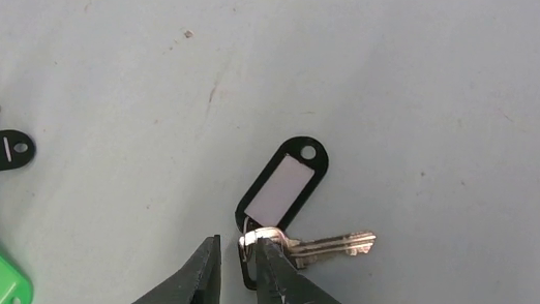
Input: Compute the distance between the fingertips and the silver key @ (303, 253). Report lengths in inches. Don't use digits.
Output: One inch
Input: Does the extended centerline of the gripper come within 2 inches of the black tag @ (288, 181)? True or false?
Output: True
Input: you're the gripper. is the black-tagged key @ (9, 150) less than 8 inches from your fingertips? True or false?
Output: True
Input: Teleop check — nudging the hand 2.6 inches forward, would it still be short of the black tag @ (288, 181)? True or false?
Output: False
